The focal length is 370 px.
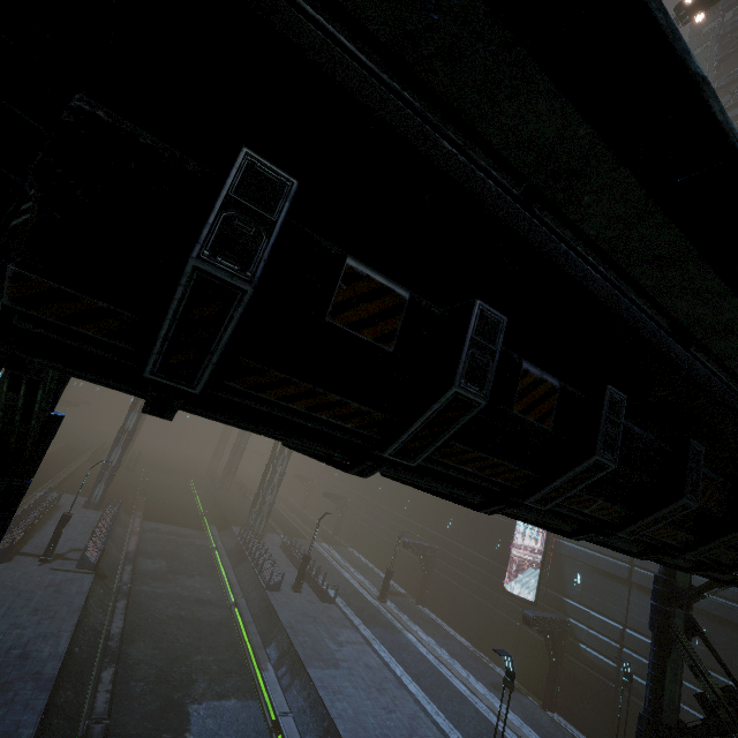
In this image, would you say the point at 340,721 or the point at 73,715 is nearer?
the point at 73,715

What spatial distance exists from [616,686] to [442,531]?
15.5 metres

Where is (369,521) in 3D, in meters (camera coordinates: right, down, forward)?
(0.07, 17.73, 42.81)

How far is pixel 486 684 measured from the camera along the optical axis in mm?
21859

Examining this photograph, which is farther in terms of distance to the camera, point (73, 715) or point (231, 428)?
point (231, 428)

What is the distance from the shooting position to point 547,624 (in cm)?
2130

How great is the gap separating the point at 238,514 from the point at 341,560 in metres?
13.5

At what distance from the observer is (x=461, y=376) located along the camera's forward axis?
1.94 metres

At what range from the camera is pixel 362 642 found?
22094 mm

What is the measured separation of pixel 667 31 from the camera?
1.40m

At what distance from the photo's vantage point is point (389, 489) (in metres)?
42.4

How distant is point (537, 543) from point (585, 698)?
800 cm

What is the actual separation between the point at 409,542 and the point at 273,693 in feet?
56.2

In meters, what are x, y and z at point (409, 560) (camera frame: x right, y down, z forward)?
(3.89, 18.26, 35.09)

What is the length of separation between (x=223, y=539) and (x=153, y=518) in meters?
7.07

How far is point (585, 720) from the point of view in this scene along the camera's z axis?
2005 centimetres

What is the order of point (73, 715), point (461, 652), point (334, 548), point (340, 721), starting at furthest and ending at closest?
point (334, 548) → point (461, 652) → point (340, 721) → point (73, 715)

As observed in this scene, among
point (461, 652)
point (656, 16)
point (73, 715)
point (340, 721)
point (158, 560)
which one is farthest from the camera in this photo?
point (158, 560)

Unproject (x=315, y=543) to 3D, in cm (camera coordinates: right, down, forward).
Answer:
(-591, 1926, 4069)

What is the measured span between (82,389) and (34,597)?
74.3 meters

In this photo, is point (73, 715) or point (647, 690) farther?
point (73, 715)

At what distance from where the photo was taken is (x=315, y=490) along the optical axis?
57.7 metres

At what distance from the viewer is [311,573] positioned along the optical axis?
28812 mm
